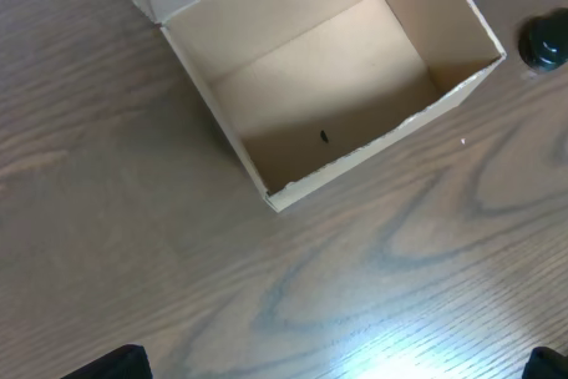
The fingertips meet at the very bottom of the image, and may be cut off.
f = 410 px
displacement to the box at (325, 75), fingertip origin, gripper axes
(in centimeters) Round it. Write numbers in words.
left by one centimetre, up by three centimetres, forward by thirty-two centimetres
